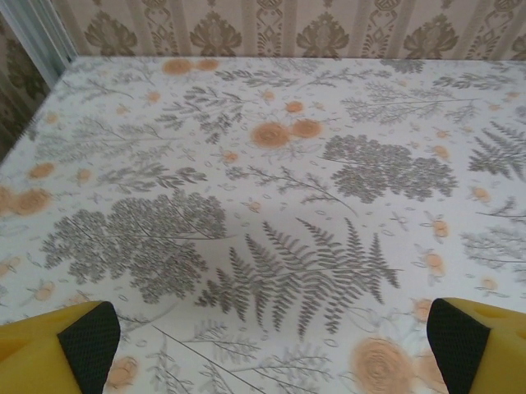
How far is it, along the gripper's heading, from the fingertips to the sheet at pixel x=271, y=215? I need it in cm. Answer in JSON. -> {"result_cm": 18.4}
